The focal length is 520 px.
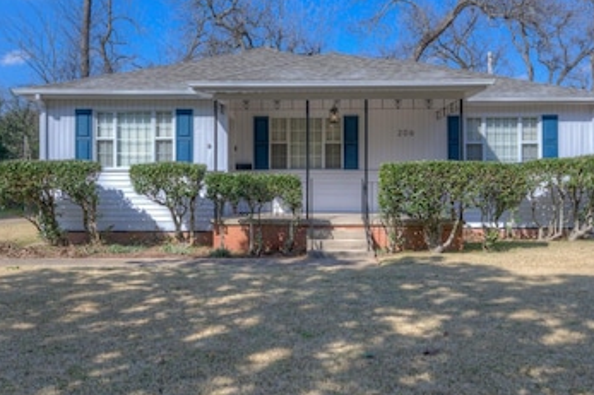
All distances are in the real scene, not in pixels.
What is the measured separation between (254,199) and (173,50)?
19300 mm

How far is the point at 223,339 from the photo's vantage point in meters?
4.51

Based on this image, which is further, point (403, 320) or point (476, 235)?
point (476, 235)

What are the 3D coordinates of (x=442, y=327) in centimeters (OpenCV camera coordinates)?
(135, 120, 487)

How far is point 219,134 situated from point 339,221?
3.17 metres

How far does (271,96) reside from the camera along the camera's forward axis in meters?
10.1

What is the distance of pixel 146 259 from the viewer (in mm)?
8804

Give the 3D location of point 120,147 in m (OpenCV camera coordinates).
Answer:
(-3.84, -1.10, 11.16)

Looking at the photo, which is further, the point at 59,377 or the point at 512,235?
the point at 512,235

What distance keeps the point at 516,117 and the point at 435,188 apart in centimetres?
415

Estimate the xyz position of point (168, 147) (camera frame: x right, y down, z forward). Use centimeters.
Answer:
(-281, -110, 1120)

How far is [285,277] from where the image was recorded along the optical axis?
7.19m

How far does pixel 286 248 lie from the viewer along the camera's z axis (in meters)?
9.32

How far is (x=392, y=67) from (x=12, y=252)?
27.5 feet

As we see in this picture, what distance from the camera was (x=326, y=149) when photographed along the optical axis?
1191 cm

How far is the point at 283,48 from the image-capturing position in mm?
25540

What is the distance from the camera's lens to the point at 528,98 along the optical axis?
11274mm

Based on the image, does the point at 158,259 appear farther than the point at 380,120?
No

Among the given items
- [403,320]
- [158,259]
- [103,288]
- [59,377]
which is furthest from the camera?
[158,259]

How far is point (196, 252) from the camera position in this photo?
9488 millimetres

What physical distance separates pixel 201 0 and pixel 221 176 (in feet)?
60.7

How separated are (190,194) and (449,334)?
6.18m

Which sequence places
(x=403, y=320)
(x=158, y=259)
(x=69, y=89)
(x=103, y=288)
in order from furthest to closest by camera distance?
(x=69, y=89) > (x=158, y=259) > (x=103, y=288) > (x=403, y=320)
